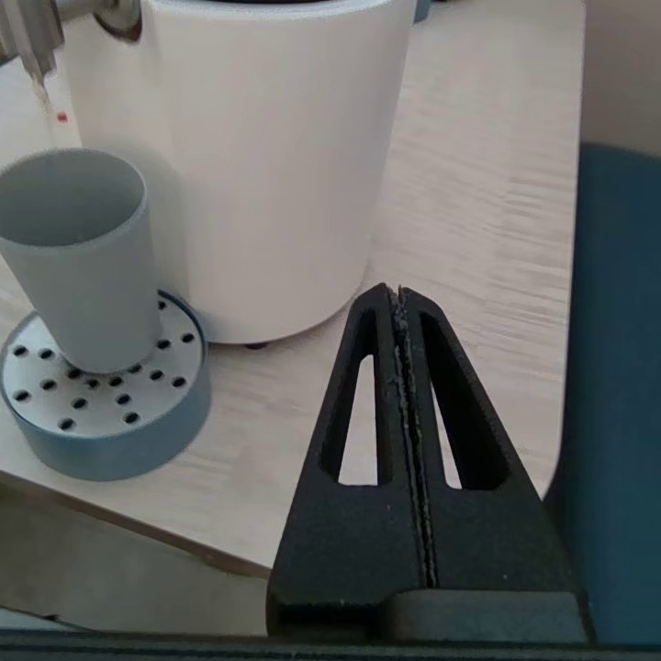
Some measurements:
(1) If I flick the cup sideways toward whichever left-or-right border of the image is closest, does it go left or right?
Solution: Left.
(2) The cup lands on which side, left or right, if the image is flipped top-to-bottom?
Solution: Left.
